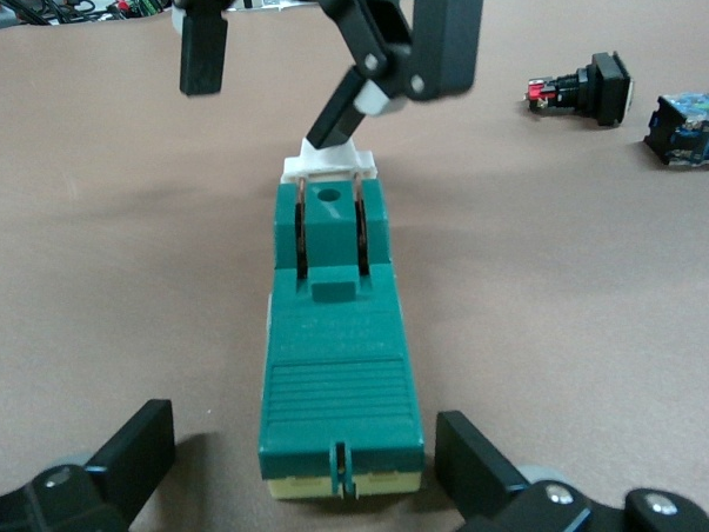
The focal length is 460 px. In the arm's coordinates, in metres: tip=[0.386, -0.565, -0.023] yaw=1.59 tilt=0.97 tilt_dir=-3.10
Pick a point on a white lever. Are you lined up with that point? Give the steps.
White lever: pixel (333, 161)
Spot straight below the gripper: (307, 427)
Gap right in the image ~ 0.014 m
Gap up in the image ~ 0.085 m
Image right, in the arm's axes = (cos(yaw), sin(yaw)) = (cos(1.59), sin(1.59)) = (-0.019, 1.000)
Image up, in the arm's axes = (-sin(yaw), cos(yaw)) = (-1.000, -0.019)
Move = gap right * image right + gap up * image up = 0.014 * (-0.019, 1.000) + 0.085 * (-1.000, -0.019) = (-0.085, 0.012) m
Target = tip + move = (0.386, -0.565) + (-0.085, 0.012) = (0.301, -0.553) m
Distance to move = sqrt((-0.085)**2 + 0.012**2) = 0.086 m
Lined up (within 0.02 m)? 0.086 >= 0.02, so no
